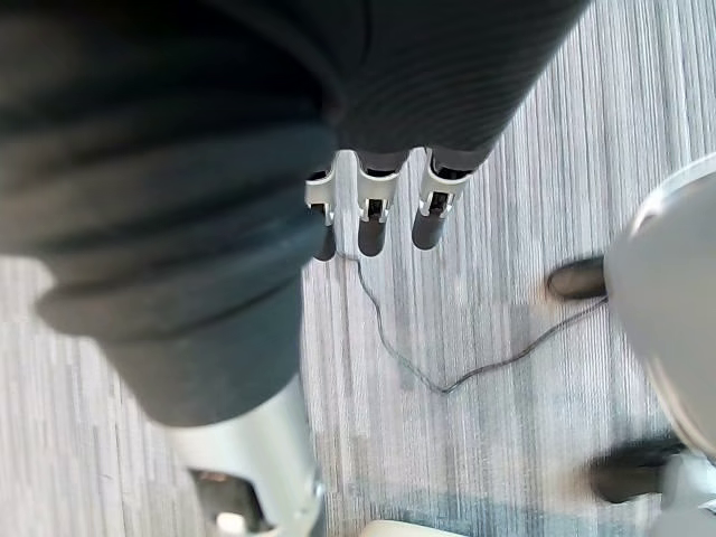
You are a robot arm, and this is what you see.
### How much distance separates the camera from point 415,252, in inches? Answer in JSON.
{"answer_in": 23.6}

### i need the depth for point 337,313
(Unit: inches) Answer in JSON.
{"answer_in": 26.1}

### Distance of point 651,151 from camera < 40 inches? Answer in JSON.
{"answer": true}

